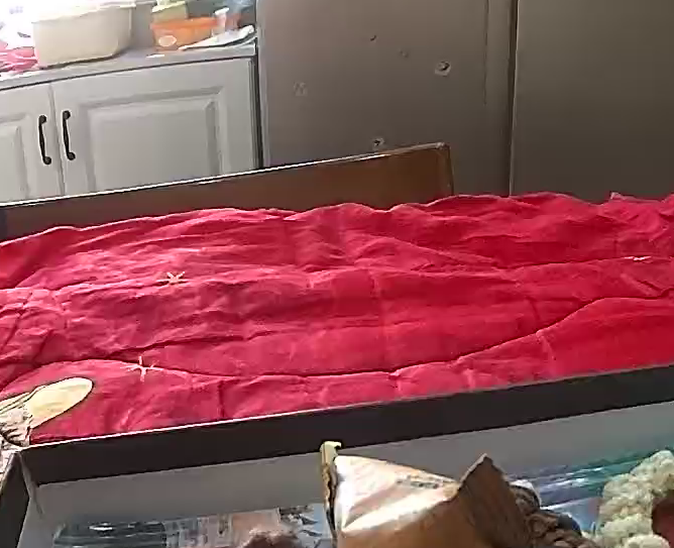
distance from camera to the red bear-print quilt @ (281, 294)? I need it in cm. approximately 39.2 centimeters
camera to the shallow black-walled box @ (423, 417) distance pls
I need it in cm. approximately 24.0 centimeters
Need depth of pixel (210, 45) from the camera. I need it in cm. approximately 164.1 centimeters
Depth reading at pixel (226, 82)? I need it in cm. approximately 159.8 centimeters
